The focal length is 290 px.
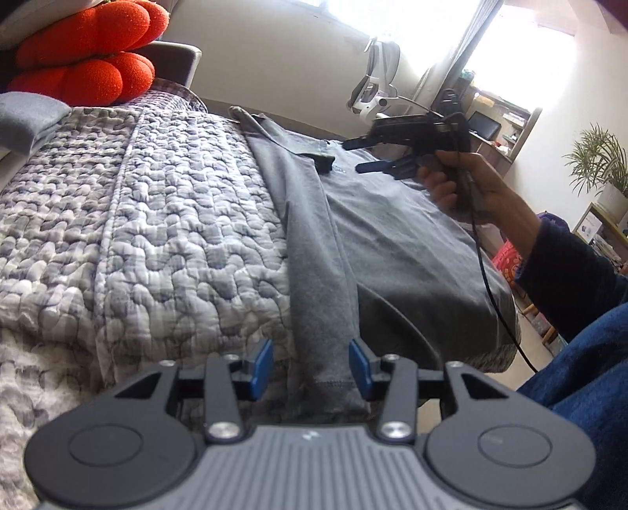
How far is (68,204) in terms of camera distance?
0.661 feet

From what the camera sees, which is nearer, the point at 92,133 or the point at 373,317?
the point at 373,317

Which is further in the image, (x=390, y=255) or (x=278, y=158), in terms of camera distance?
(x=278, y=158)

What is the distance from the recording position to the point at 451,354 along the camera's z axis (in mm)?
303

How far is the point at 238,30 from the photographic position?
1.54 meters

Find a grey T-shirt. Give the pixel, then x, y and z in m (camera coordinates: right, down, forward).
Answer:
[400,235], at (0.118, -0.052, 0.364)

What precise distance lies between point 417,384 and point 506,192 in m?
0.34

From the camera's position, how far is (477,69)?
197.6 cm

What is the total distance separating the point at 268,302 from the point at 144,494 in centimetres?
17.2

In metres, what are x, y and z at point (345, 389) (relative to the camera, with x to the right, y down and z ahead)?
(0.021, 0.065, 0.159)

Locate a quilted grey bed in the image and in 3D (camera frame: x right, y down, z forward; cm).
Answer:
(165,243), at (-10.8, -2.4, 20.1)

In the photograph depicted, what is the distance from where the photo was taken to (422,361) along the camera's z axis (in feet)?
0.83

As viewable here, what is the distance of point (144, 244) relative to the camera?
0.19 metres

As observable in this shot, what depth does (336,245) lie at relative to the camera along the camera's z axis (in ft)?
0.89

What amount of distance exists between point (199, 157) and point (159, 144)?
0.07 m

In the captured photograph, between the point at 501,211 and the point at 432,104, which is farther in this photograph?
the point at 432,104

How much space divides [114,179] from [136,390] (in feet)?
0.87

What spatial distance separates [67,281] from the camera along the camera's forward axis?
0.486 ft

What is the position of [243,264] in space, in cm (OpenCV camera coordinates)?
(-5.0, -0.9, 22.0)
